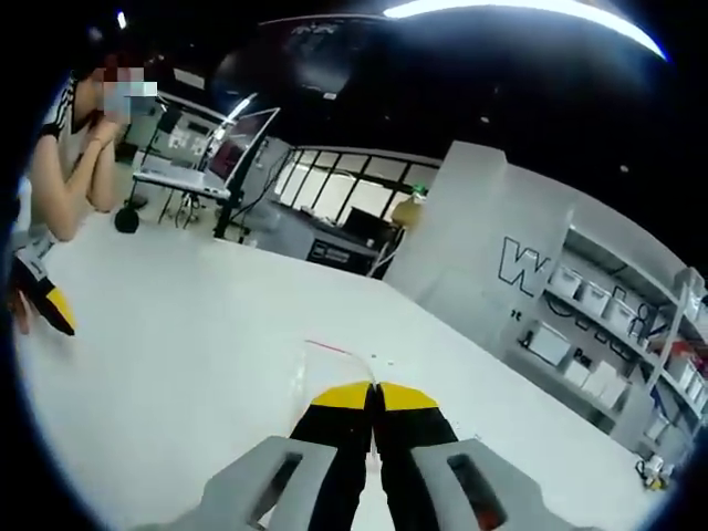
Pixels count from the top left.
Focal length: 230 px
[INFO] nearer to lens (the surface at (214, 271) / the surface at (372, 154)): the surface at (214, 271)
[INFO] the surface at (378, 197) observed depth: 4.09 metres
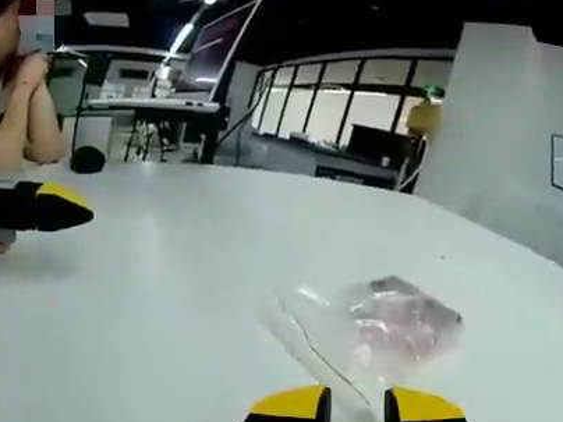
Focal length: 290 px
[INFO] nearer to lens (the surface at (226, 241) / the surface at (485, 216)): the surface at (226, 241)
[INFO] the surface at (372, 316) observed depth: 0.19 metres
